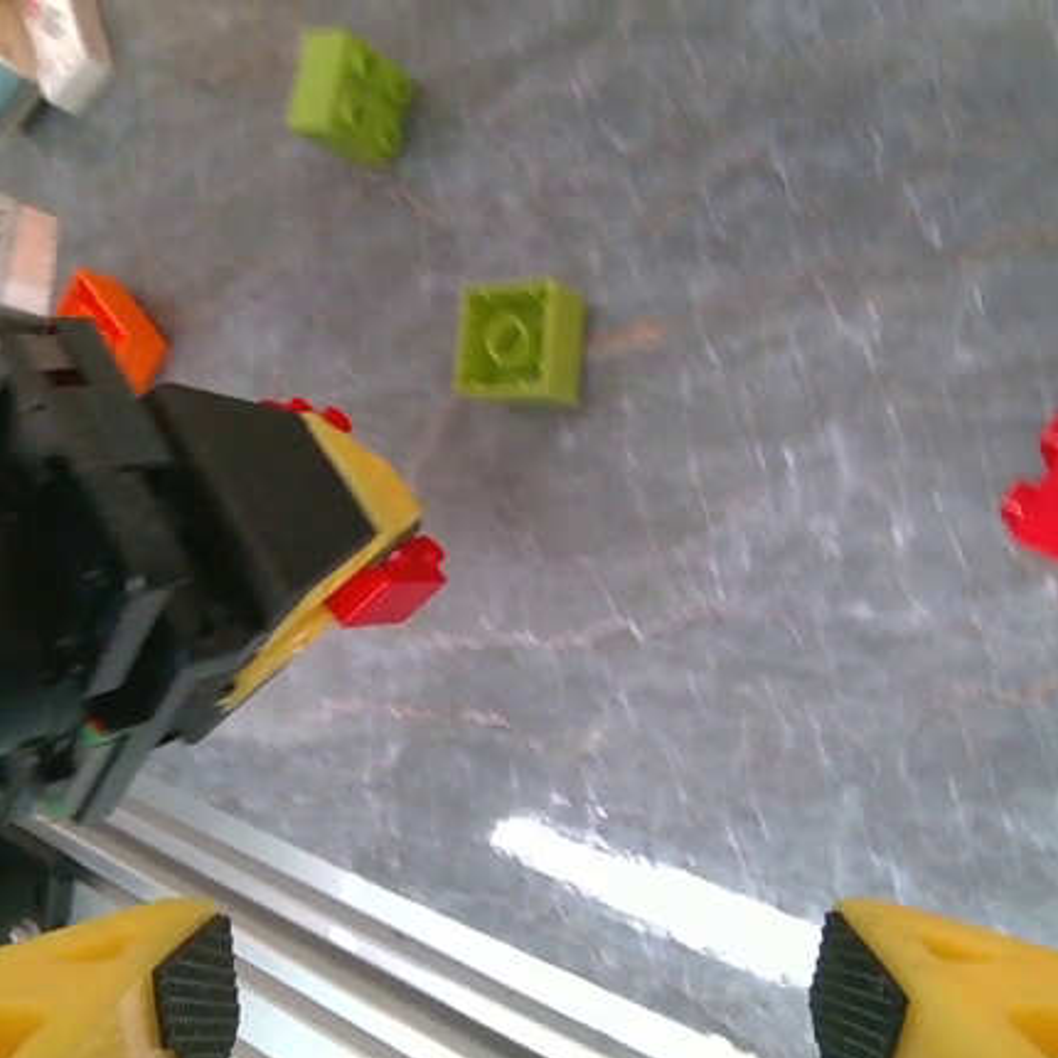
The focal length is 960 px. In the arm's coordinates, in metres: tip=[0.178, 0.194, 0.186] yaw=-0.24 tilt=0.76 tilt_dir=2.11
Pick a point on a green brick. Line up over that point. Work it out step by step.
Green brick: pixel (353, 92)
Spot straight below the gripper: (910, 754)
Offset right in the picture ~ -0.158 m
Offset up in the picture ~ 0.205 m
Picture right, in the arm's axes = (cos(yaw), sin(yaw)) = (cos(-0.24), sin(-0.24)) = (0.971, -0.238)
Picture up, in the arm's axes = (-sin(yaw), cos(yaw)) = (0.238, 0.971)
Move = offset right * picture right + offset up * picture up = -0.158 * (0.971, -0.238) + 0.205 * (0.238, 0.971) = (-0.105, 0.237) m
Target = tip + move = (0.178, 0.194) + (-0.105, 0.237) = (0.073, 0.431) m
Distance to move = sqrt((-0.105)**2 + 0.237**2) = 0.259 m
Already lined up (within 0.02 m)? 0.259 >= 0.02, so no
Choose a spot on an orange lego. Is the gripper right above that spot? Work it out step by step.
Orange lego: pixel (97, 296)
Spot straight below the gripper: (910, 754)
Offset right in the picture ~ -0.294 m
Offset up in the picture ~ 0.165 m
Picture right, in the arm's axes = (cos(yaw), sin(yaw)) = (cos(-0.24), sin(-0.24)) = (0.971, -0.238)
Picture up, in the arm's axes = (-sin(yaw), cos(yaw)) = (0.238, 0.971)
Move = offset right * picture right + offset up * picture up = -0.294 * (0.971, -0.238) + 0.165 * (0.238, 0.971) = (-0.246, 0.230) m
Target = tip + move = (0.178, 0.194) + (-0.246, 0.230) = (-0.068, 0.424) m
Distance to move = sqrt((-0.246)**2 + 0.230**2) = 0.337 m
Lined up (within 0.02 m)? 0.337 >= 0.02, so no
